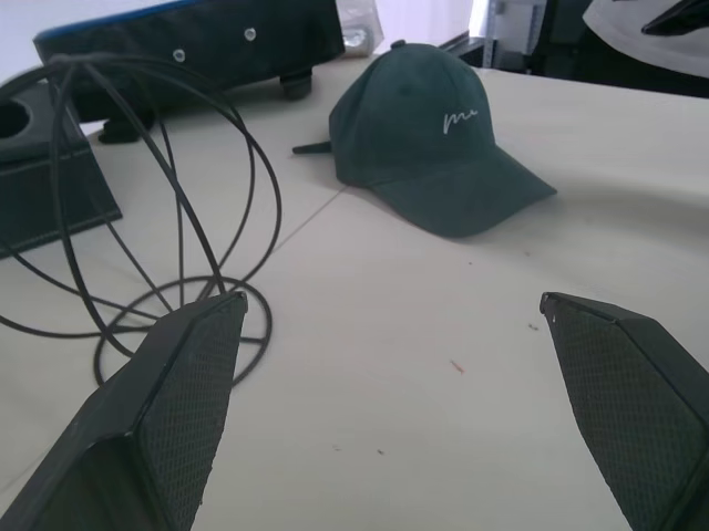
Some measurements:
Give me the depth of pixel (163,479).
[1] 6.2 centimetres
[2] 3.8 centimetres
[1]
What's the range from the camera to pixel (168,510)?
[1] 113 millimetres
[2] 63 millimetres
[2]
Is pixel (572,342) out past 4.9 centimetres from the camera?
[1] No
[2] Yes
[2]
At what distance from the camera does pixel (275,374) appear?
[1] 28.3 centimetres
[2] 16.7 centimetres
[1]
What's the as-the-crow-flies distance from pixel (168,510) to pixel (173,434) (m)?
0.011 metres
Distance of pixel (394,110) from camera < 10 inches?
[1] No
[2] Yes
[1]
